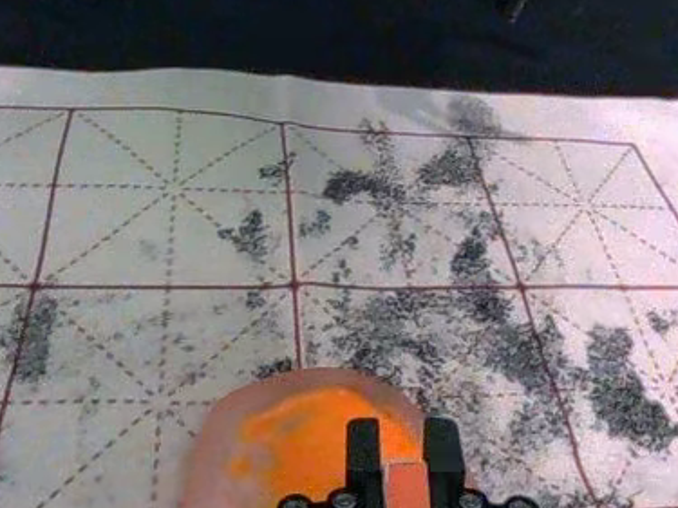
Query: does the camera sit more than 20 centimeters from the surface at (x=178, y=158)
A) No B) Yes
Result: B) Yes
Query: Between the surface at (x=178, y=158) and the surface at (x=29, y=93), what's the distance?
A) 3.8 centimeters B) 8.3 centimeters C) 1.7 centimeters
Result: B) 8.3 centimeters
Query: Taking depth into account, what's the distance between the surface at (x=400, y=18) and the surface at (x=257, y=37)?
A) 20.7 centimeters B) 9.5 centimeters
Result: B) 9.5 centimeters
